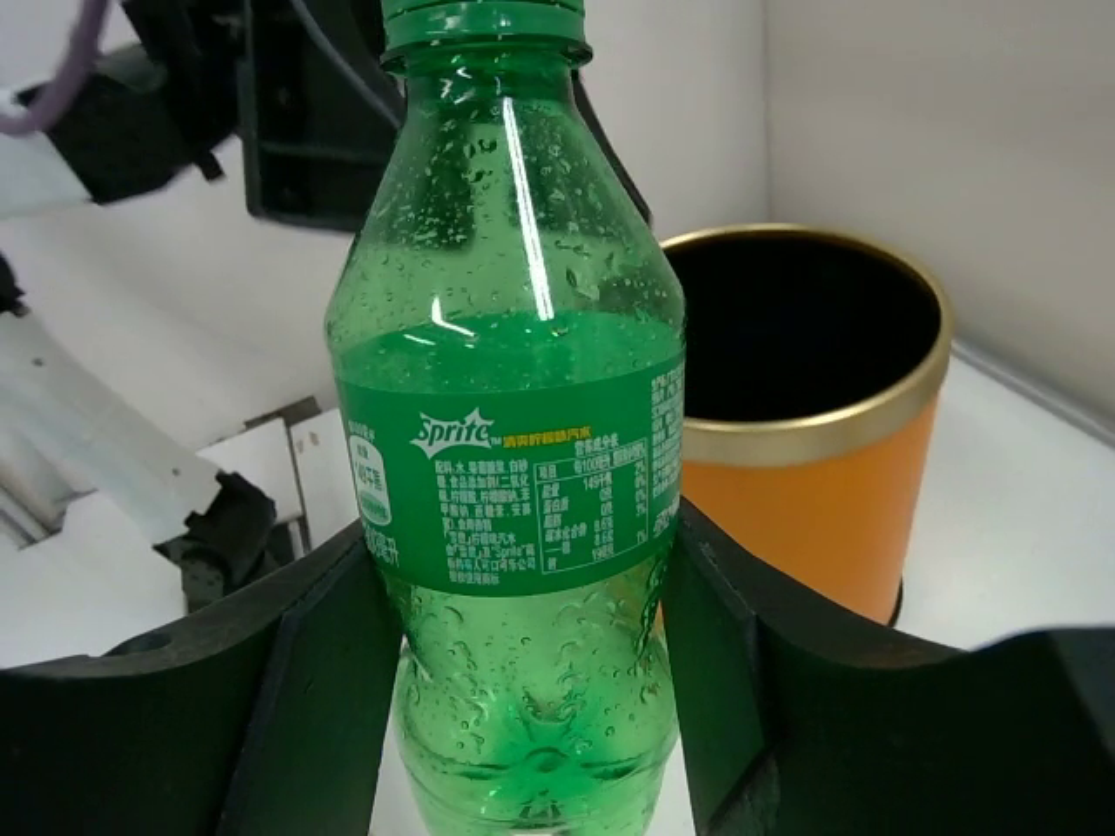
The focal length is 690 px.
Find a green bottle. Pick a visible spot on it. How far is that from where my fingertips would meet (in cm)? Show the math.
Where the fingertips would meet: pixel (536, 512), depth ~ 14.9 cm
Green bottle: pixel (509, 309), depth ~ 9.6 cm
Ahead = object depth - fingertip depth = 9.6 - 14.9 = -5.3 cm
Right of the fingertips ~ -0.2 cm
Down from the fingertips ~ -3.5 cm
Distance = sqrt(ahead**2 + right**2 + down**2) = sqrt((-5.3)**2 + (-0.2)**2 + (-3.5)**2) = 6.4 cm
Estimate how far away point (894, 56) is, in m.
0.735
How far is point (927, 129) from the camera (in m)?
0.728
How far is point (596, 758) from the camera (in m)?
0.128
